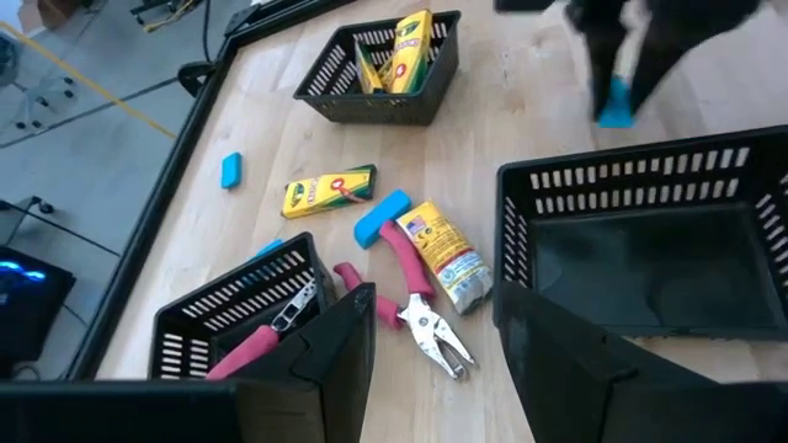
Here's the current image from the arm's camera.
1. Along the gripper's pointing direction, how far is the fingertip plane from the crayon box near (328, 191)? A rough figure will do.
278 mm
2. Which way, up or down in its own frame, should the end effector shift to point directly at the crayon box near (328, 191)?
down
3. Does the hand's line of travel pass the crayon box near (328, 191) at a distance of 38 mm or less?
no
